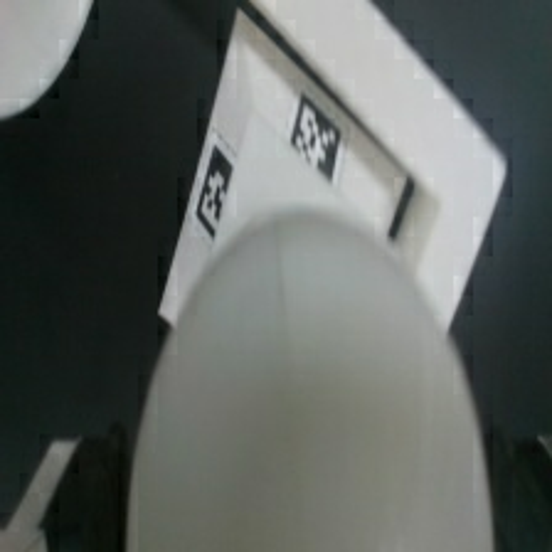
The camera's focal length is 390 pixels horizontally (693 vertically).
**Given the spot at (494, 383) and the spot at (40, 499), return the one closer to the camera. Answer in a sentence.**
Out of the spot at (494, 383) and the spot at (40, 499), closest to the camera is the spot at (40, 499).

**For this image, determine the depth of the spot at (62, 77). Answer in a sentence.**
The spot at (62, 77) appears at a camera distance of 17.9 cm.

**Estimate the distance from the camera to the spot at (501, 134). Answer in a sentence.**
The spot at (501, 134) sits 18.9 cm from the camera.

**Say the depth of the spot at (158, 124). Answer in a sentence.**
From the lens, the spot at (158, 124) is about 18.3 cm away.

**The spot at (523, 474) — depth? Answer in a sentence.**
From the lens, the spot at (523, 474) is about 6.9 cm away.

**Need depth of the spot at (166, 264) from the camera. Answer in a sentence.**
The spot at (166, 264) appears at a camera distance of 19.2 cm.

